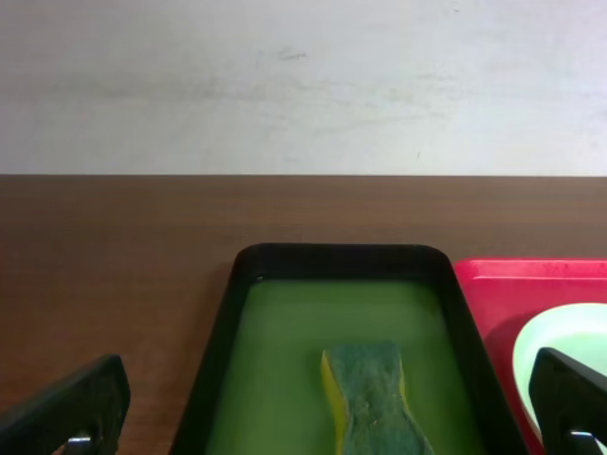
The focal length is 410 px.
how far sideways is the red tray located at 512,288 from the tool tip
Answer: right by 6.6 in
how far is the sponge located at 377,429 away from the gripper tips
Answer: 6.4 in
Measured only along the gripper's pointing direction, how far away from the fingertips is the red tray located at 512,288?
Answer: 9.9 in
